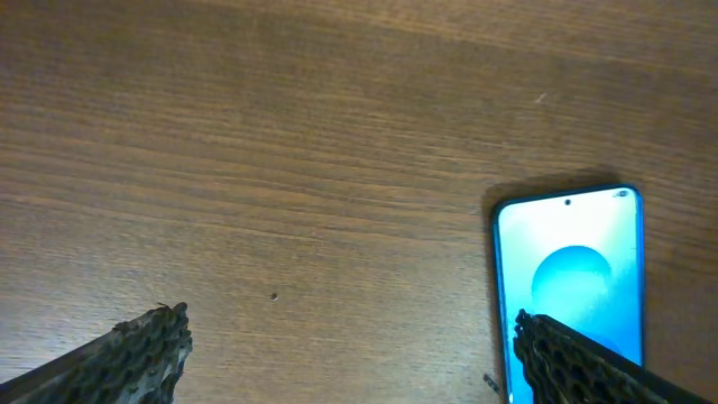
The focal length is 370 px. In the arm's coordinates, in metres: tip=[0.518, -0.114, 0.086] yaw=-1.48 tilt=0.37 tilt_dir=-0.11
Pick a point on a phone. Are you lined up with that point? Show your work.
Phone: pixel (567, 233)
Going straight down, the gripper lands at: (344, 251)
Offset right in the image ≈ 0.112 m
Offset up in the image ≈ 0.010 m
Image right, in the arm's axes = (cos(yaw), sin(yaw)) = (cos(-1.48), sin(-1.48)) = (0.091, -0.996)
Image up, in the arm's axes = (-sin(yaw), cos(yaw)) = (0.996, 0.091)
Move = offset right × image right + offset up × image up = 0.112 × (0.091, -0.996) + 0.010 × (0.996, 0.091) = (0.020, -0.111) m
Target = tip + move = (0.518, -0.114) + (0.020, -0.111) = (0.538, -0.225) m
Length of the move = √(0.020² + (-0.111)²) = 0.113 m
Lined up (within 0.02 m)? 0.113 ≥ 0.02, so no
